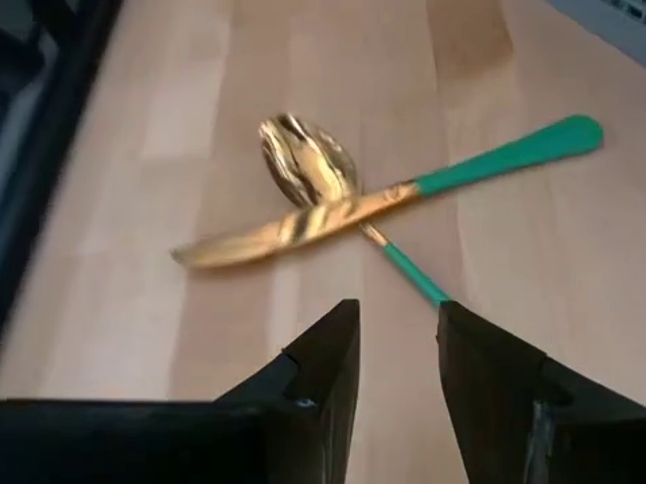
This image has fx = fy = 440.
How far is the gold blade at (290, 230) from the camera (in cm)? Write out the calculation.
Physical size ~ 13.1 cm
Endpoints: (182, 264), (417, 191)
Apparent size = sqrt((417 - 182)**2 + (264 - 191)**2) = 246 px
Depth = focal length * physical size / apparent size = 440 * 13.1 / 246 = 23.4 cm
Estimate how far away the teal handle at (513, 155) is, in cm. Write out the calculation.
Physical size ~ 10.2 cm
Endpoints: (418, 187), (601, 126)
Apparent size = sqrt((601 - 418)**2 + (187 - 126)**2) = 193 px
Depth = focal length * physical size / apparent size = 440 * 10.2 / 193 = 23.3 cm
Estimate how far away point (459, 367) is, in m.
0.08
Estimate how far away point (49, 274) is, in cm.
24.5
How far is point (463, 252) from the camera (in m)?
0.21
